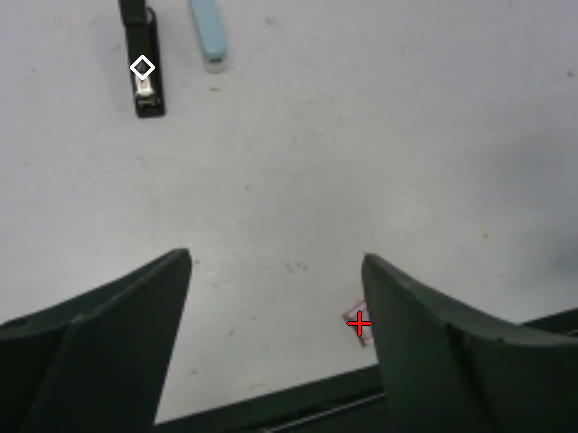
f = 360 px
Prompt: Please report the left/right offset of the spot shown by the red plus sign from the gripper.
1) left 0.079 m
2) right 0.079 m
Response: 2

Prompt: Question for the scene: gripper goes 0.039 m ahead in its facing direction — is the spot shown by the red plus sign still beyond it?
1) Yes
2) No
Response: 1

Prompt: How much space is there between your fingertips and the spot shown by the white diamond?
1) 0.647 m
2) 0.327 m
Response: 2

